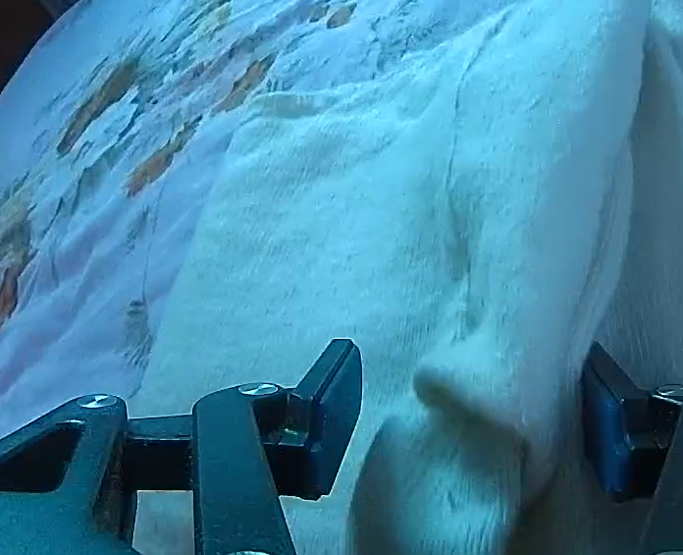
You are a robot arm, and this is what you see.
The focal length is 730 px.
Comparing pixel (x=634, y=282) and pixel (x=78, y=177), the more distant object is pixel (x=78, y=177).
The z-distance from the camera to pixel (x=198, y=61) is 52.4 centimetres.
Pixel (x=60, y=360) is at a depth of 37.8 centimetres.
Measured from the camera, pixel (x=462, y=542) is 12.9 centimetres away.
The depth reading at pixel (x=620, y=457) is 9.7 centimetres.
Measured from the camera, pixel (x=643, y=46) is 17.3 centimetres away.
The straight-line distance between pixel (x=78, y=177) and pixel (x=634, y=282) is 48.9 centimetres.
